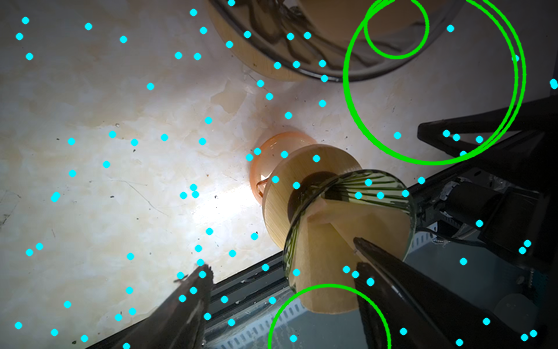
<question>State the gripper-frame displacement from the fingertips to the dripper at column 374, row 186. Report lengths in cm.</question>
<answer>6.8 cm to the right, 1.3 cm up, 5.7 cm forward</answer>
